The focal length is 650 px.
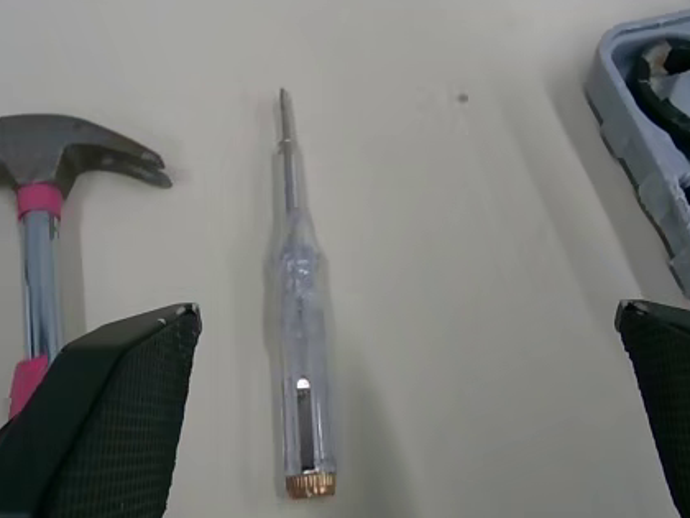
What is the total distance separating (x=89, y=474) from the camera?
0.210ft

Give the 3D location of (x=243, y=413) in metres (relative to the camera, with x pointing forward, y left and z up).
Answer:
(0.180, 0.028, -0.043)

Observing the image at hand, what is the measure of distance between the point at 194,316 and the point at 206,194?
0.374ft

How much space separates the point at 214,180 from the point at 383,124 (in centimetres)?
6.0

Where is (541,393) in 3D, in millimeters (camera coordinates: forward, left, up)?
(183, -56, -39)

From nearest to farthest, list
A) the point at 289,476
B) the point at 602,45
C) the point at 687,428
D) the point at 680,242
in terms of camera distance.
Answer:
the point at 687,428, the point at 289,476, the point at 680,242, the point at 602,45

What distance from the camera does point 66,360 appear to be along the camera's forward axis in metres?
0.07

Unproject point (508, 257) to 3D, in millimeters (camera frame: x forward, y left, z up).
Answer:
(200, -51, 0)

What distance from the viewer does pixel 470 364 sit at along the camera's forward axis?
18.7 cm

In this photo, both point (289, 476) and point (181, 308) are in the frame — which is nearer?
point (181, 308)

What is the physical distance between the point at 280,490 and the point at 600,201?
135mm

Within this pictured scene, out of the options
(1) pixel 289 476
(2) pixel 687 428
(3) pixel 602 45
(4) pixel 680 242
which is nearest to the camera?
(2) pixel 687 428

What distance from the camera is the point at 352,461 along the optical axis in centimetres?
17.5

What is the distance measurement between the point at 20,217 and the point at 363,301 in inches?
3.99

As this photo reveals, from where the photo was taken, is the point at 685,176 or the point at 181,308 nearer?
the point at 181,308

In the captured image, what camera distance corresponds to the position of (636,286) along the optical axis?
19.7cm

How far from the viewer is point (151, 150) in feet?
0.65

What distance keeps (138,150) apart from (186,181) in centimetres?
2.0

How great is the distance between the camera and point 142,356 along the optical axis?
7.8 centimetres

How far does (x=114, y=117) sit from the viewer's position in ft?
0.73

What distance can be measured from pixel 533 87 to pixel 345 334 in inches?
4.46

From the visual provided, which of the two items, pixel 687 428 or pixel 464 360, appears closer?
pixel 687 428

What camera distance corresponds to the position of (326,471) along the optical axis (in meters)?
0.17
